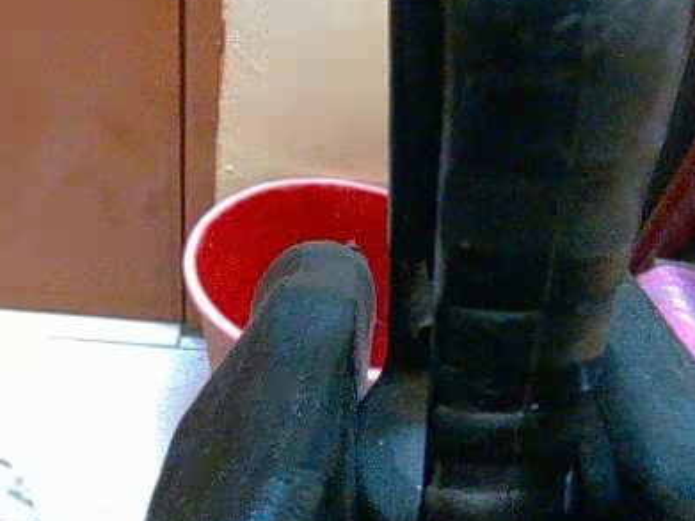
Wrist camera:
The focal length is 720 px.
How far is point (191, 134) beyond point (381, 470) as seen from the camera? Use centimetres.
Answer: 69.0
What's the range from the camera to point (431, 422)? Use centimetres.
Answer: 6.3
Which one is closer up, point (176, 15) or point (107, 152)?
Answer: point (176, 15)
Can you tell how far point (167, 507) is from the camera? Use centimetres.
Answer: 6.0
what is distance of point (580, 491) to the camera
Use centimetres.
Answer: 6.6
